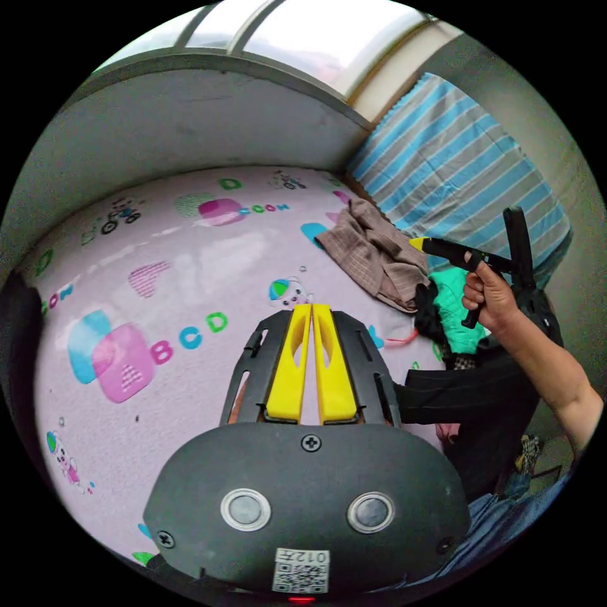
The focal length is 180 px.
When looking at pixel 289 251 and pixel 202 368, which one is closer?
pixel 202 368

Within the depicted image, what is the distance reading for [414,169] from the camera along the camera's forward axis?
0.619m

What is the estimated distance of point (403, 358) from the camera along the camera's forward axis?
47.3 centimetres

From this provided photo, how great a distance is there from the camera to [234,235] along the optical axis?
40.1 centimetres

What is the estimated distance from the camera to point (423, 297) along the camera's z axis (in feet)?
1.912

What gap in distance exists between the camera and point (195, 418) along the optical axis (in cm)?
21.5

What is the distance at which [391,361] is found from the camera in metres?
0.442

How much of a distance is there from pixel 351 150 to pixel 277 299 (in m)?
1.082

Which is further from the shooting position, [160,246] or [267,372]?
[160,246]

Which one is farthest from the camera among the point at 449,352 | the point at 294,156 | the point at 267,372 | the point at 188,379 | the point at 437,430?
the point at 294,156

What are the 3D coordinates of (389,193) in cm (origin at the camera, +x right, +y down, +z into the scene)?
(44.8, -61.5, 77.4)

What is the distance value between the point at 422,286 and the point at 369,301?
29.9cm

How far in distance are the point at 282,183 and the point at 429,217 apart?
709 millimetres

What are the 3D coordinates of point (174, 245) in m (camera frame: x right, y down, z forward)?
(-0.293, -0.143, 0.319)

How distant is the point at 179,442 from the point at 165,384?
0.097 m

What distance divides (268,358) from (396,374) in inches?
18.22

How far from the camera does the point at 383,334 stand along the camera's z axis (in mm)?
472

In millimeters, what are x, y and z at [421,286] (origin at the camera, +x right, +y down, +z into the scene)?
(453, -87, 609)

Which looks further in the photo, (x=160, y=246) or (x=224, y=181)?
(x=224, y=181)

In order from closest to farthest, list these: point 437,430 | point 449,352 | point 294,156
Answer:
point 437,430, point 449,352, point 294,156

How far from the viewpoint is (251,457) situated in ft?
0.136

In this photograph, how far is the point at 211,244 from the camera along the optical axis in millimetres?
361

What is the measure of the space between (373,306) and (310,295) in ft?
0.683
